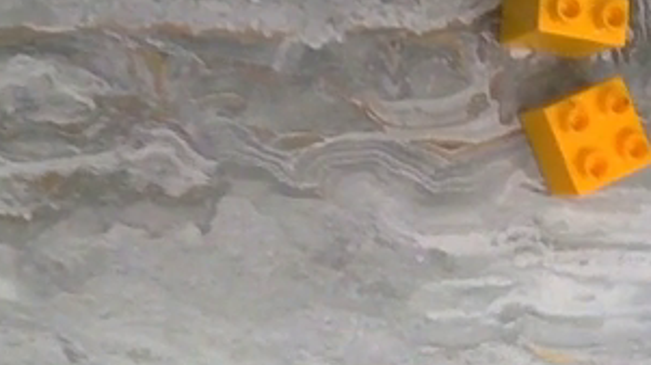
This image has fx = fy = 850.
Turning the photo upside down by flipping it top to bottom, on which side would the orange lego at (587, 139) appear, right or left?

right

A hand reaching in from which edge of the photo is less likely to knock the orange lego at (587, 139), right or left?

left

